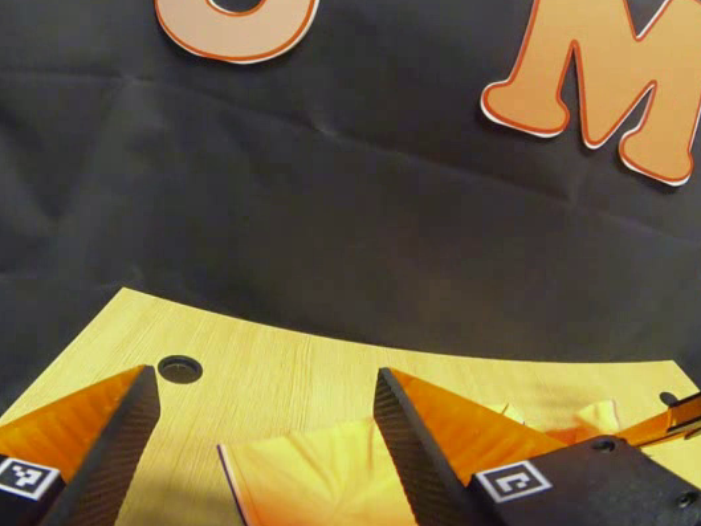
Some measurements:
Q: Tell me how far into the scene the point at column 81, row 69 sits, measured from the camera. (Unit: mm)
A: Around 436mm
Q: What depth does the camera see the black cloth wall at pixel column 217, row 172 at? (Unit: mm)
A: Around 538mm
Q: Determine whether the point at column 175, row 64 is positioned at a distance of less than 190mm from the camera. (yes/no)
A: No
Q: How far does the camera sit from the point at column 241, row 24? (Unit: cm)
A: Around 43.2cm
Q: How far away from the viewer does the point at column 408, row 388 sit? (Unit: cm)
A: Around 14.1cm
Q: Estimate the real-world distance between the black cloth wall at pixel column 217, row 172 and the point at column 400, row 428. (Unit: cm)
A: Around 49.6cm
